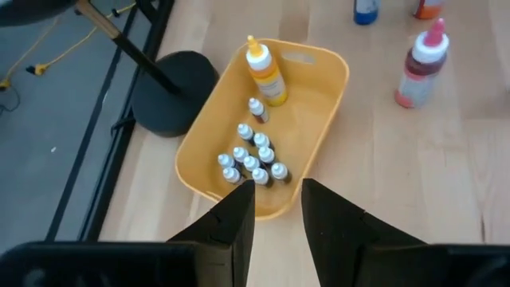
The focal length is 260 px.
- estimated width of the pink-topped bottle located at (425,59): 33 millimetres
- the pink-topped bottle located at (425,59) / the yellow tray located at (314,68) distance: 119 millimetres
